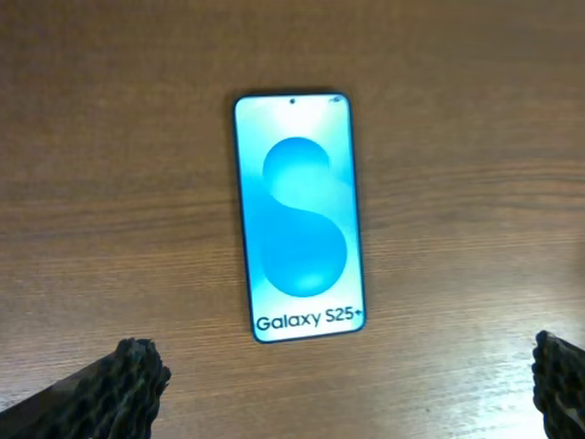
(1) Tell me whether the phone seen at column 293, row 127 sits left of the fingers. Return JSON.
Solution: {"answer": true}
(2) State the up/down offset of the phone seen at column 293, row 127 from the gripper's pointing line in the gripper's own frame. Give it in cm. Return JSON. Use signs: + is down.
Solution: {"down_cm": -1.5}
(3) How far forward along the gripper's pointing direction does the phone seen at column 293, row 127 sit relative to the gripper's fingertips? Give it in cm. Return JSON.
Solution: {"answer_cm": 17.9}
